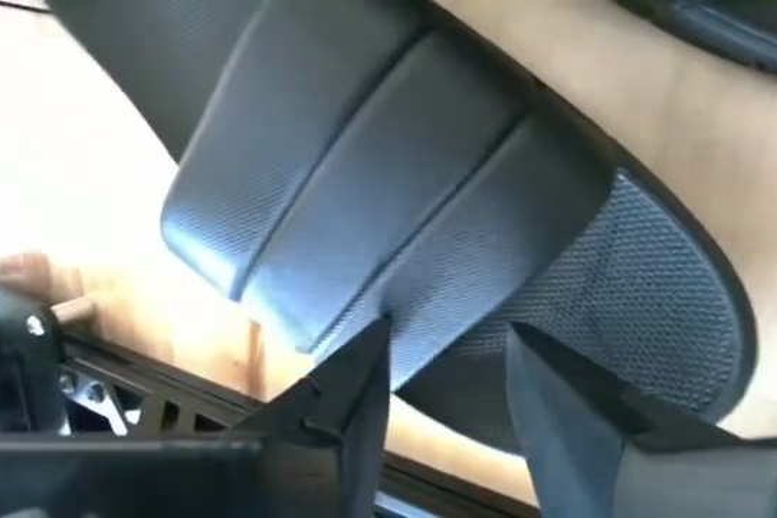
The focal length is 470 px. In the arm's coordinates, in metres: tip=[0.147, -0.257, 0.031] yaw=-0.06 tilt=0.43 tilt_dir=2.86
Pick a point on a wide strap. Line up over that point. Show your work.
Wide strap: at (380, 187)
Going straight down, the gripper lands at: (461, 338)
Error right in the image ≈ -0.019 m
Error up in the image ≈ 0.036 m
Image right, in the arm's axes = (cos(yaw), sin(yaw)) = (cos(-0.06), sin(-0.06)) = (0.998, -0.060)
Image up, in the arm's axes = (-sin(yaw), cos(yaw)) = (0.060, 0.998)
Move = error right × image right + error up × image up = -0.019 × (0.998, -0.060) + 0.036 × (0.060, 0.998) = (-0.017, 0.037) m
Goal = tip + move = (0.147, -0.257) + (-0.017, 0.037) = (0.130, -0.220) m
Distance to move = √((-0.017)² + 0.037²) = 0.041 m
Lined up to begin with (within 0.02 m)? 0.041 ≥ 0.02, so no
